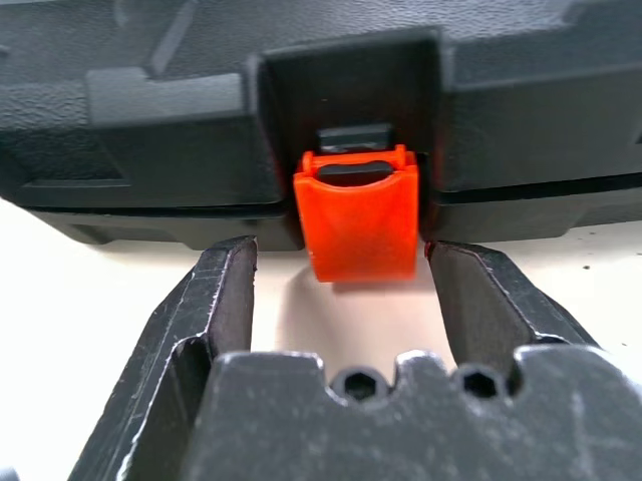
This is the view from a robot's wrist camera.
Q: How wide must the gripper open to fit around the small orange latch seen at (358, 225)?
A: 2.6 cm.
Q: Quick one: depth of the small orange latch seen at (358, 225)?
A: 8.9 cm.
